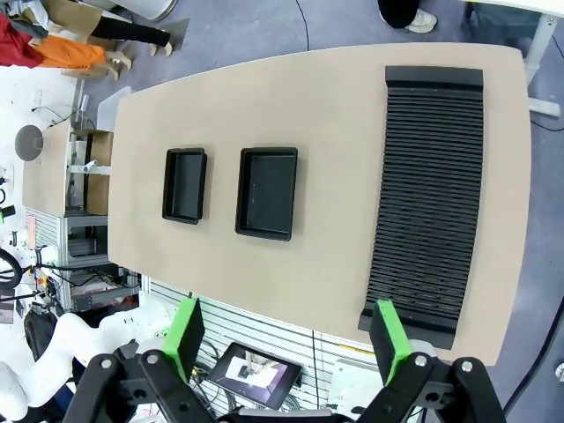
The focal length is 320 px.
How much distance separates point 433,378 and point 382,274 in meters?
0.477

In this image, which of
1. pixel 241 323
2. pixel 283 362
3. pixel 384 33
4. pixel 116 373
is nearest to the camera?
pixel 116 373

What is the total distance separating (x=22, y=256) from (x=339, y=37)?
2.237 meters

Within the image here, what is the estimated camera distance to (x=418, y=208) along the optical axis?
0.510 meters

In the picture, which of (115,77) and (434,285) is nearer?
(434,285)

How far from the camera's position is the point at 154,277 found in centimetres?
89.8

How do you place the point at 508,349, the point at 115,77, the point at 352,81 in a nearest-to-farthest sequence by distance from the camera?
the point at 352,81 < the point at 508,349 < the point at 115,77

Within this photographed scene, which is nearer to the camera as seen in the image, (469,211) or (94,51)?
(469,211)

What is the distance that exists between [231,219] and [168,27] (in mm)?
2235

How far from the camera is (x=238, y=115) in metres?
0.719

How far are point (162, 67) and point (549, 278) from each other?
2.794 meters

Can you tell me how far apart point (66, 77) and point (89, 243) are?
2057mm

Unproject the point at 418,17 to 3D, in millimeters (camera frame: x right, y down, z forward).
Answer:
(659, -982, 1198)

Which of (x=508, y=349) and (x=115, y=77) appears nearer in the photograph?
(x=508, y=349)

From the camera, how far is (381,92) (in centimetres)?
55.0

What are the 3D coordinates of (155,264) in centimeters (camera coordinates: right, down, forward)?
(-37.8, 13.2, 89.2)

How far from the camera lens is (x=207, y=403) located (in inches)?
39.18

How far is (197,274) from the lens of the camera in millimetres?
803

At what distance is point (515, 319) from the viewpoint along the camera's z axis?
110.1 centimetres

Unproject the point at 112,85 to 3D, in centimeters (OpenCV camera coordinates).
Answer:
(-163.2, -131.0, 254.9)

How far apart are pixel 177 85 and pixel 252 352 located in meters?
0.816

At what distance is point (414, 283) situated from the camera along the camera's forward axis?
0.516m

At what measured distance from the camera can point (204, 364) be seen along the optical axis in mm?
1002
